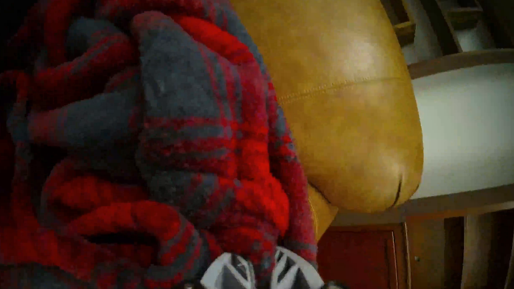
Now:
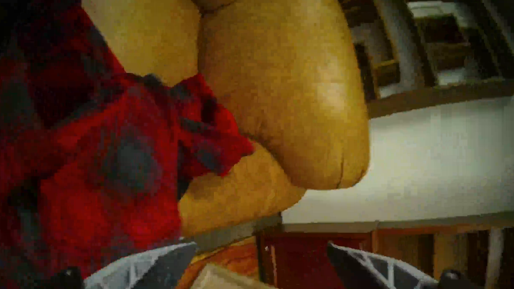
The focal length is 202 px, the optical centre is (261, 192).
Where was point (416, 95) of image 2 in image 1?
[439, 63]
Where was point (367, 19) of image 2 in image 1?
out of view
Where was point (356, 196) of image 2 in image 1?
hidden
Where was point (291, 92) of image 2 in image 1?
[330, 103]
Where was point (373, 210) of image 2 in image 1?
hidden
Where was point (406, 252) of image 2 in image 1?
[433, 228]
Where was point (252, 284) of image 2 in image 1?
out of view
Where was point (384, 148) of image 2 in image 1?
hidden
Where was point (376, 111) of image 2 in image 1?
hidden
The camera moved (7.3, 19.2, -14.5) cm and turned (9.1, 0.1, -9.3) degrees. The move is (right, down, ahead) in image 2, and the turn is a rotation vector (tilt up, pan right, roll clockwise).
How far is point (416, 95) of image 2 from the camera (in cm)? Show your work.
Match in image 1: (439, 63)
Lens distortion: too large to triangulate
Depth by eye ≈ 100.7 cm
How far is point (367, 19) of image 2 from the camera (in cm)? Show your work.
Match in image 1: out of view, so can't triangulate
Depth by eye ≈ 128.8 cm
